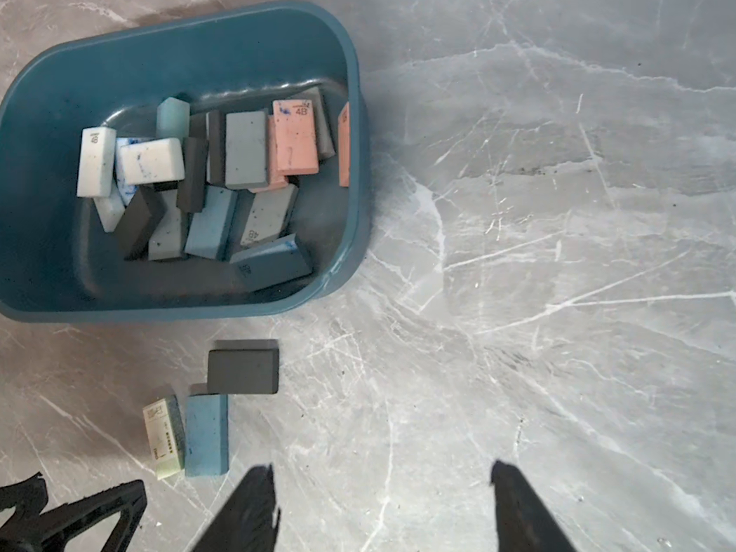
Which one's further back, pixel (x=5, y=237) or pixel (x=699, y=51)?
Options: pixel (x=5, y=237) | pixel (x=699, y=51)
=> pixel (x=5, y=237)
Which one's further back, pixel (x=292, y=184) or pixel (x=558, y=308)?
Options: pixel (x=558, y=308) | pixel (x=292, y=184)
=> pixel (x=292, y=184)
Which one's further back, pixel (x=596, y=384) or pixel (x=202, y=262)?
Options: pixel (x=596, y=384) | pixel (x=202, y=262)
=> pixel (x=202, y=262)
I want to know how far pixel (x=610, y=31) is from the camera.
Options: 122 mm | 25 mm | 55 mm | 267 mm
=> 267 mm
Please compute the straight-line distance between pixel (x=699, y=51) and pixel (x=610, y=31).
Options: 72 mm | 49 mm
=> 49 mm
